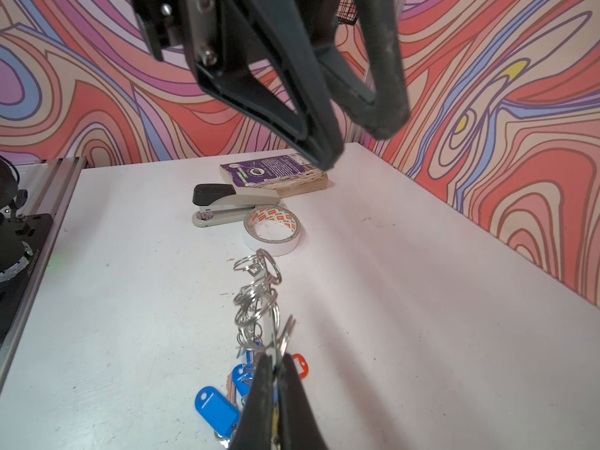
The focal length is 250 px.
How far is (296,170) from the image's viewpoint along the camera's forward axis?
52.9cm

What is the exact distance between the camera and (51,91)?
0.420 meters

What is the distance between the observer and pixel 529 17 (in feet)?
1.521

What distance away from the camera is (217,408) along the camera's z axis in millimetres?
222

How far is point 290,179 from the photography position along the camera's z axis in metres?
0.493

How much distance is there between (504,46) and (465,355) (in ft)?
1.649

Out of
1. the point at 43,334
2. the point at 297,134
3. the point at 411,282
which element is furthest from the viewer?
the point at 411,282

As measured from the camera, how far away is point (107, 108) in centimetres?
47.7

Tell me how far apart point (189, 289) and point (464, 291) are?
1.256 feet

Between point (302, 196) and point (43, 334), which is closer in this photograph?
point (43, 334)

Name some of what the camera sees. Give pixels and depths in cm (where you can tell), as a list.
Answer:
- stapler [229,200]: 39.5 cm
- tape roll [271,230]: 40.2 cm
- red-tagged key [301,363]
- purple book [271,174]: 50.1 cm

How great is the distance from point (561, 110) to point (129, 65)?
753 mm

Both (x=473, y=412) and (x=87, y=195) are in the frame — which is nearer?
(x=473, y=412)

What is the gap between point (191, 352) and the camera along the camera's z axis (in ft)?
0.835

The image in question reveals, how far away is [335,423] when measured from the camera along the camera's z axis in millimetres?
236

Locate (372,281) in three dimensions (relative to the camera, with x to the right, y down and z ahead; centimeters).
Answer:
(9.9, 7.5, 37.4)

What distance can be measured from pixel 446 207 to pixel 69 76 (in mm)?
781

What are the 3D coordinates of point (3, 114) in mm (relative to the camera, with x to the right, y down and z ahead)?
(-546, -193, 401)
